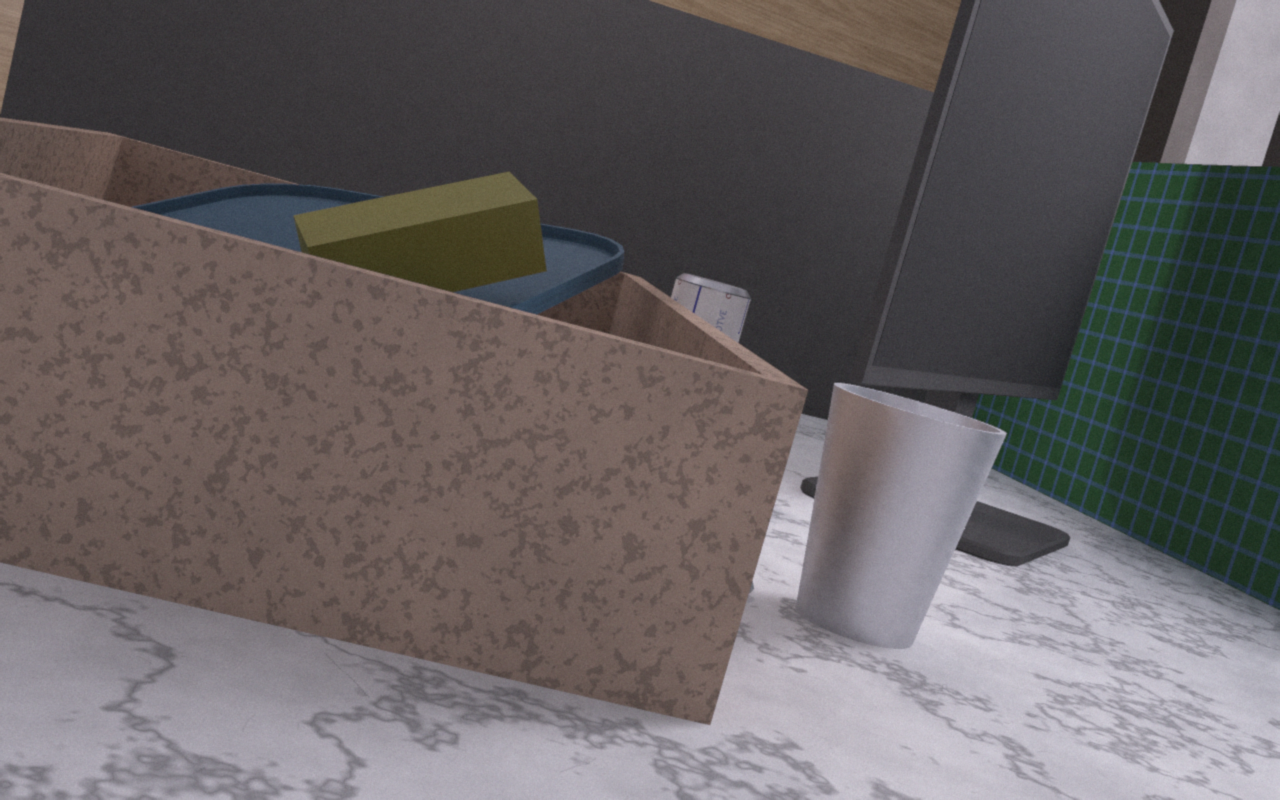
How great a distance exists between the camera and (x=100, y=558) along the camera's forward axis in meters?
0.44

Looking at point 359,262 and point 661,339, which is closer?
point 359,262

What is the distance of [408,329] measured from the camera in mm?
442

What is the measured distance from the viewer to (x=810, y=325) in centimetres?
156.1

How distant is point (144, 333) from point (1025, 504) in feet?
3.39

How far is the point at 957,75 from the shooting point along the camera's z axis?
78.7 cm

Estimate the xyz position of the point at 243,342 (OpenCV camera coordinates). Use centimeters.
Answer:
(-12.6, -1.8, 43.8)

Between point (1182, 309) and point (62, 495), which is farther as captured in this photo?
point (1182, 309)

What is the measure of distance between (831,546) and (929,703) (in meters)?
0.10

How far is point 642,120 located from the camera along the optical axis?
1.47m

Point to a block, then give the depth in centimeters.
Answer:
(435, 234), 66.2 centimeters

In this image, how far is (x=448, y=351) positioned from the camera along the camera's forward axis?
44.5 centimetres

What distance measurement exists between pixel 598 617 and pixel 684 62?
1.10 metres

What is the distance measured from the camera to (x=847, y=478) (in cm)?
63.3

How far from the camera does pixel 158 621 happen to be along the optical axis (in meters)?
0.43

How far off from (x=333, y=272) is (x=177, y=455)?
0.08 meters

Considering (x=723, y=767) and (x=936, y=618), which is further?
(x=936, y=618)

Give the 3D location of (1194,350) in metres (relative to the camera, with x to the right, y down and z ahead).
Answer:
(0.508, -0.045, 1.263)
